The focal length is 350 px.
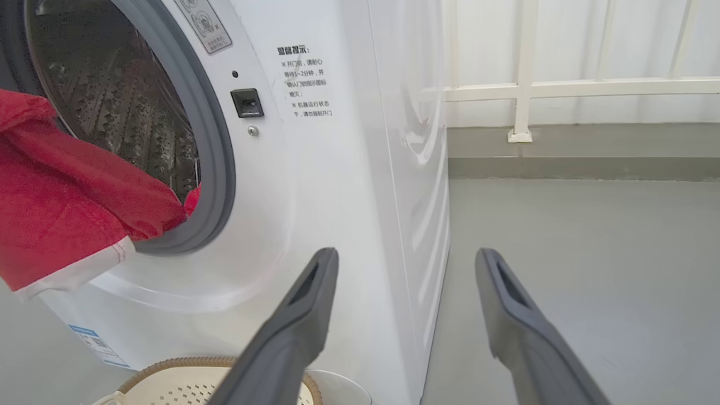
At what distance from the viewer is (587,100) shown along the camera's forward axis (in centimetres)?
94.3

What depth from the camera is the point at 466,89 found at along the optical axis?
37.34 inches

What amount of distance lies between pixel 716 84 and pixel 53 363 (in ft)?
5.311

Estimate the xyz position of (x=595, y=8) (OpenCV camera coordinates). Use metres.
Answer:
(0.598, -0.496, 0.810)

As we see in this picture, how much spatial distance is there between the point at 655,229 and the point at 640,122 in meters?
0.438

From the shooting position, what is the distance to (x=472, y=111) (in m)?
1.033

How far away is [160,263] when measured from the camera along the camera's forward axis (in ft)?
1.457

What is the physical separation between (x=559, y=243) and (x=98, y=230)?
761 millimetres

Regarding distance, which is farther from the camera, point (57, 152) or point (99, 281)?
point (99, 281)

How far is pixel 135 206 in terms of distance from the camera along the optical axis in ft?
1.142

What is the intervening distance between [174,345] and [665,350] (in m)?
0.731

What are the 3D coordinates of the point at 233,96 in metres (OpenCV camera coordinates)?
(-0.096, -0.081, 0.272)

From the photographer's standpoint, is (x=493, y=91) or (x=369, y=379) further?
(x=493, y=91)

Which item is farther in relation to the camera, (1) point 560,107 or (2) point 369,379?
(1) point 560,107

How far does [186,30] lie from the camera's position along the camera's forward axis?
0.256 metres

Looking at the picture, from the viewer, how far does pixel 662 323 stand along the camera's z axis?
50.8 cm

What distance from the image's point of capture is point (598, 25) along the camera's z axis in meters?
0.828

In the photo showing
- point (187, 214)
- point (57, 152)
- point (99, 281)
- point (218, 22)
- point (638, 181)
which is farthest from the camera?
point (638, 181)

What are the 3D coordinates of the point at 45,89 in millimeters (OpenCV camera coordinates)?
(-384, -138, 443)

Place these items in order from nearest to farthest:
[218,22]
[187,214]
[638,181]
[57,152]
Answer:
[218,22]
[57,152]
[187,214]
[638,181]

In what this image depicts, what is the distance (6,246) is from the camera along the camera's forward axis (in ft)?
0.892

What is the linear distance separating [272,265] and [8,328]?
91.1cm

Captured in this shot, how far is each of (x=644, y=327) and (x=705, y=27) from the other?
0.802 metres
